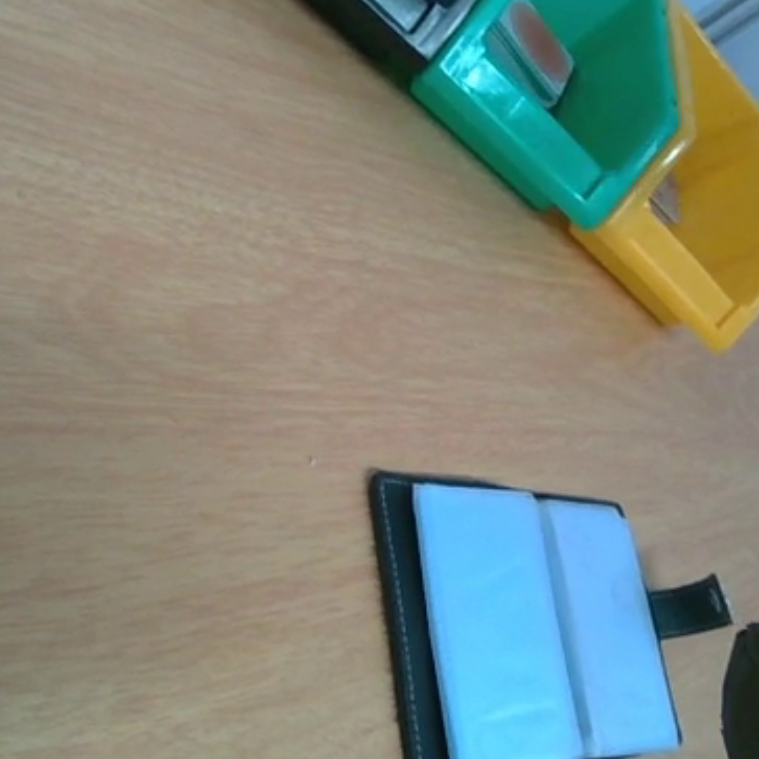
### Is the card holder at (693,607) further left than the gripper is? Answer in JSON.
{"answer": false}

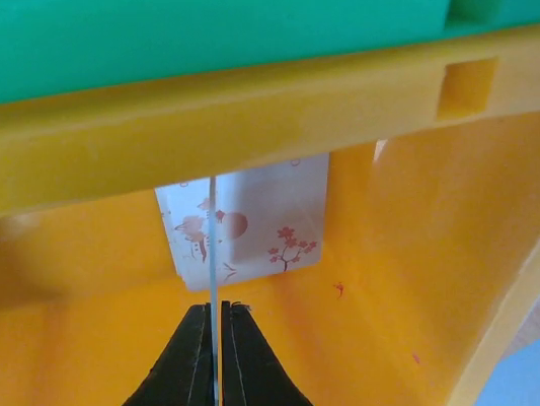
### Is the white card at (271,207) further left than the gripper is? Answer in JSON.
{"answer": false}

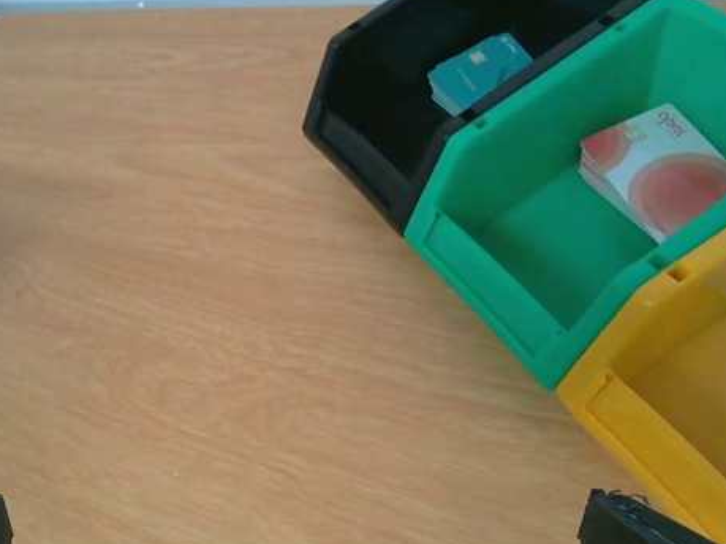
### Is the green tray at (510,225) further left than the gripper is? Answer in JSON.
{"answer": false}

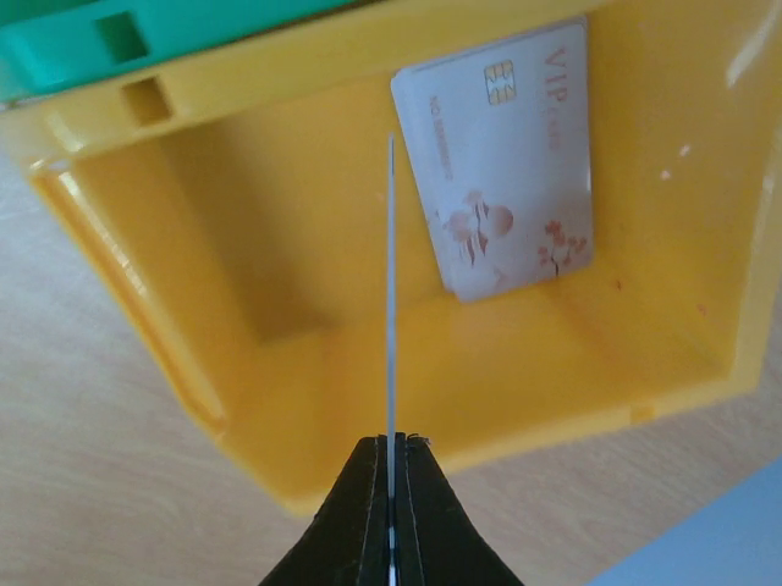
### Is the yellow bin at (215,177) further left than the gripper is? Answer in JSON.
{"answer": true}

